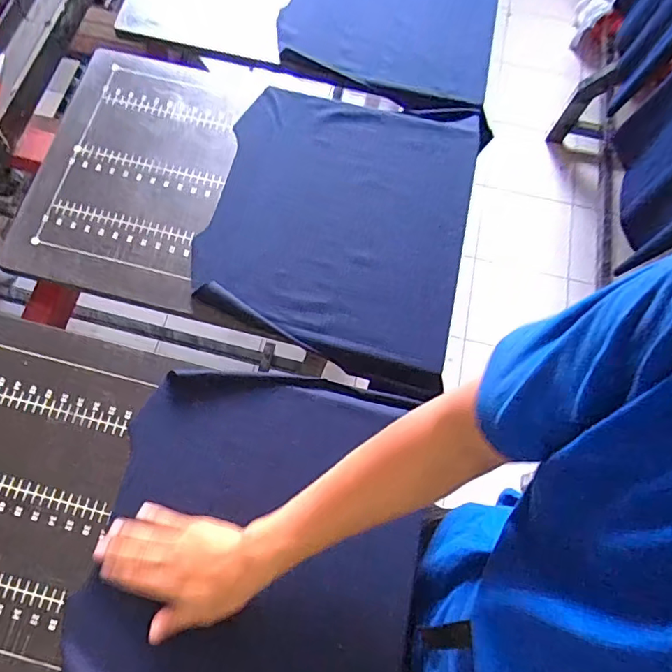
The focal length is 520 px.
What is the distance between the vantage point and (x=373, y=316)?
2.306 feet

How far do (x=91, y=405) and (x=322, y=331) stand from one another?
0.996ft

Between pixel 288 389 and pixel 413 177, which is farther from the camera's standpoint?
pixel 413 177

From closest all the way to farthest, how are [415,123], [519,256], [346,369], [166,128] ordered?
[346,369] → [166,128] → [415,123] → [519,256]

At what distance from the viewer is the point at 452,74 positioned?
93.1 centimetres

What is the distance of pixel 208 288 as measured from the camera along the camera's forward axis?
675mm

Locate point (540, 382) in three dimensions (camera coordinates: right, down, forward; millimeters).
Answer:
(135, 35, 377)

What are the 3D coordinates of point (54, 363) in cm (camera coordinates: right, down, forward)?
(-35.0, 3.4, 59.5)

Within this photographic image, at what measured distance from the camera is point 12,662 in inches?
17.59

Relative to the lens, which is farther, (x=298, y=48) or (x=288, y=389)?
(x=298, y=48)

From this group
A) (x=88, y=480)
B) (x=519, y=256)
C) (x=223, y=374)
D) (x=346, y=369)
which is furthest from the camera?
(x=519, y=256)

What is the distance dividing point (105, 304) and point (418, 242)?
437 mm

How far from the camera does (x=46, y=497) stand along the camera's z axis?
0.52 m

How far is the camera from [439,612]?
54.4 cm

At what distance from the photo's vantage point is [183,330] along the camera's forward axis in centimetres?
60.1

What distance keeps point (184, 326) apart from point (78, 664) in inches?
14.99

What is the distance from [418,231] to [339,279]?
5.80 inches

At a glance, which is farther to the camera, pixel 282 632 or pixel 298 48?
pixel 298 48

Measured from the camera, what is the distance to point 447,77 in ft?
3.04

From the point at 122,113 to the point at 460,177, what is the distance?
1.688 feet

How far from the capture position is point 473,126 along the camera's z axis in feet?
2.91

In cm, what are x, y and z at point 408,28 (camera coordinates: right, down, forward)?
(11.1, -51.4, 98.7)

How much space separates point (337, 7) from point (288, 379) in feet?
2.34
